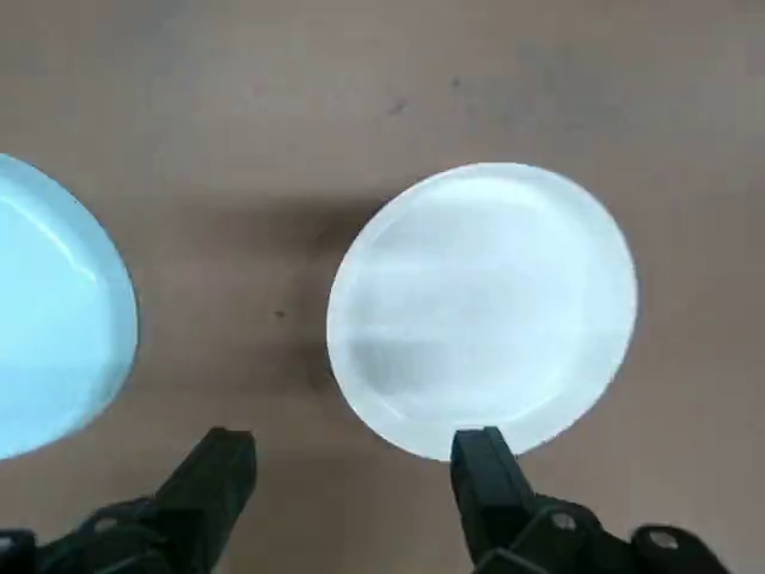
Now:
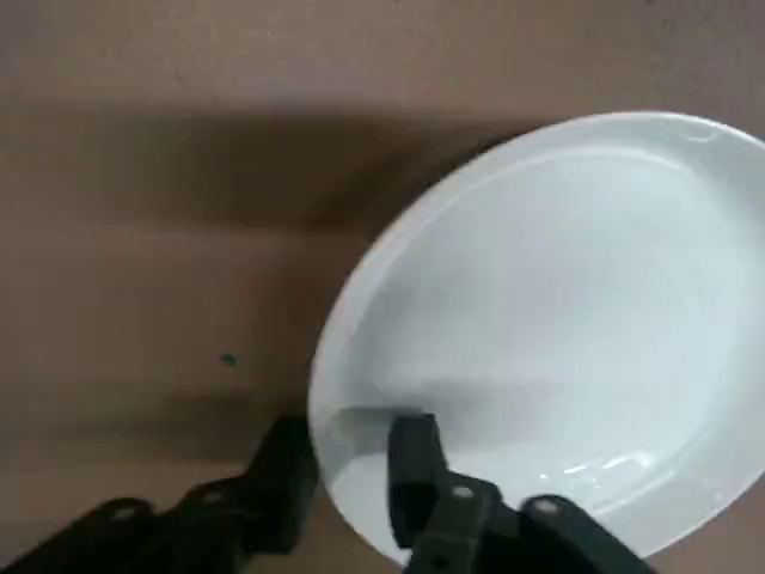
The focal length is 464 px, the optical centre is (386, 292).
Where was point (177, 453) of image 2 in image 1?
[250, 377]
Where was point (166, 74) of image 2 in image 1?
[248, 165]
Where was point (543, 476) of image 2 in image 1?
[476, 388]
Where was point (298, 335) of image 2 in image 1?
[318, 299]
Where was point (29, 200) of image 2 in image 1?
[179, 231]
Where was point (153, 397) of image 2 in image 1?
[237, 340]
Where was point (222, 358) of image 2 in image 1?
[276, 314]
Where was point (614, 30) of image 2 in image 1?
[474, 125]
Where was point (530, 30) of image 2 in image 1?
[428, 129]
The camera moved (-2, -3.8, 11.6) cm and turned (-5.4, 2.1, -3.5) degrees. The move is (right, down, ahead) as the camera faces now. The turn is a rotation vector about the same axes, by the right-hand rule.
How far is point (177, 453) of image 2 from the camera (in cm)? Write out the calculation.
Same point in image 1: (250, 377)
Lens distortion: small
Corrected for the turn = (250, 377) rotated by (5.4, -2.1, 3.5) degrees = (229, 324)
Disparity in y = 324 - 453 = -129 px
Pixels from centre = 324 - 292 = 32 px
Depth = (focal length * move down - pixels from centre * move ahead) / disparity = (464 * (-3.8) - 32 * 11.6) / (-129) = (-1763.2 - 371.2) / (-129) = -2134.4 / (-129) = 16.5 cm
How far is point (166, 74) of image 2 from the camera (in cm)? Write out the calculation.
Same point in image 1: (248, 165)
Lens distortion: small
Corrected for the turn = (248, 165) rotated by (5.4, -2.1, 3.5) degrees = (234, 106)
Disparity in x = 234 - 166 = 68 px
Pixels from centre = 234 - 386 = -152 px
Depth = (focal length * move right - pixels from centre * move ahead) / disparity = (464 * (-2) - (-152) * 11.6) / 68 = (-928 - (-1763.2)) / 68 = 835.2 / 68 = 12.3 cm
